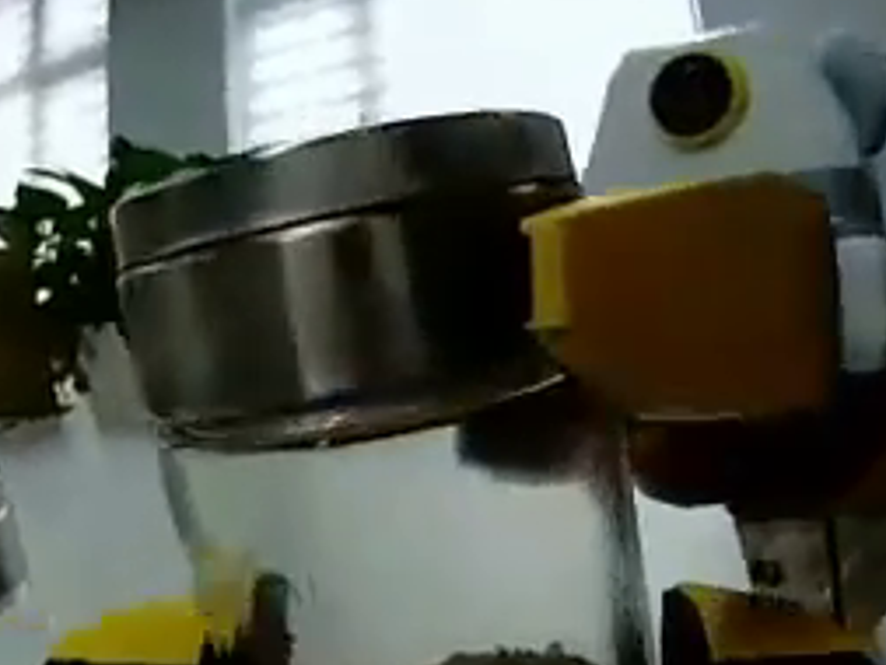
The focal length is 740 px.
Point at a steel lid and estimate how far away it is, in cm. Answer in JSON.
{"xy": [379, 166], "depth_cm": 6.9}
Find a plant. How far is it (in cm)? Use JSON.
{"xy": [54, 225], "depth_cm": 85.6}
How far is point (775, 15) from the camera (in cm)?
207.9
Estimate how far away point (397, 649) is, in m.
0.075
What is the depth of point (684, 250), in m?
0.059
